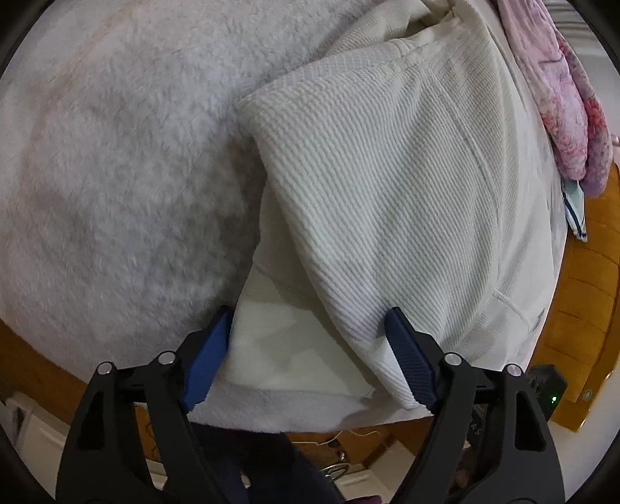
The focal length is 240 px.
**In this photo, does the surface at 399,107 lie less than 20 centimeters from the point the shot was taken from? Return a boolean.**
True

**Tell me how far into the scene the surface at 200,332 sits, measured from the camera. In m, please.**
0.088 meters.

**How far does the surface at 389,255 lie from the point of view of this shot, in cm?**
10.7 centimeters.

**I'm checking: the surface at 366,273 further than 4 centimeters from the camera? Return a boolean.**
True

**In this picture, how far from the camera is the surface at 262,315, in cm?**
11.1 centimeters.

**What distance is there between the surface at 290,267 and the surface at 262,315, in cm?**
2.9 centimeters.

